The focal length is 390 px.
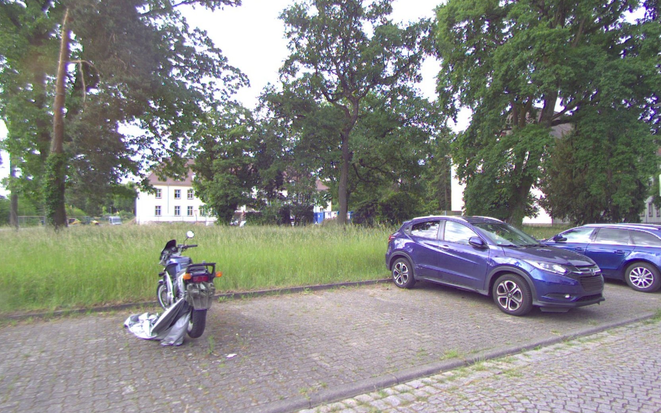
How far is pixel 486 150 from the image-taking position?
92.3 feet

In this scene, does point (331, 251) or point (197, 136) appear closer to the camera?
point (331, 251)

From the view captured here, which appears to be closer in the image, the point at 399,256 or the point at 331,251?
the point at 399,256

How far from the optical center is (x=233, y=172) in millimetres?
47811

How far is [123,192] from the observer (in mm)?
25053

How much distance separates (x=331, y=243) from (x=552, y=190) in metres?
42.6

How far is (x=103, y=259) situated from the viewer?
731 cm

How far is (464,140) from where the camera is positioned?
1276 inches

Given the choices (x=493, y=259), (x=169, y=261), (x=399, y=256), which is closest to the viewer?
(x=169, y=261)

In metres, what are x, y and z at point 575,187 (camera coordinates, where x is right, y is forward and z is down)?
(25.12, 41.21, -1.82)

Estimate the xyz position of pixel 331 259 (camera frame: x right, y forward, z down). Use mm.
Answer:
(9, 9876, 1283)

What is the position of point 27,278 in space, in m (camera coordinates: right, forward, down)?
(-5.19, 6.51, 1.20)

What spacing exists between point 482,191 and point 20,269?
30.1 metres

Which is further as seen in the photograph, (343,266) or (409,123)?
(409,123)

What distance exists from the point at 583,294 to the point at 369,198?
2955 centimetres

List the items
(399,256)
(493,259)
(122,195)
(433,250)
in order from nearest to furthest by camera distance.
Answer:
1. (493,259)
2. (433,250)
3. (399,256)
4. (122,195)

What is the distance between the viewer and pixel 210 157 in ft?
174

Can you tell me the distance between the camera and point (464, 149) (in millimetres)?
32067

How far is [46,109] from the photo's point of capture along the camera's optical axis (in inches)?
827

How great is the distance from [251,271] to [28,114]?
72.4 feet

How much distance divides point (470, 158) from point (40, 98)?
30.2m

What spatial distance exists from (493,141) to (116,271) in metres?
24.7

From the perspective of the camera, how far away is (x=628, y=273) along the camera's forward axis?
30.7 feet
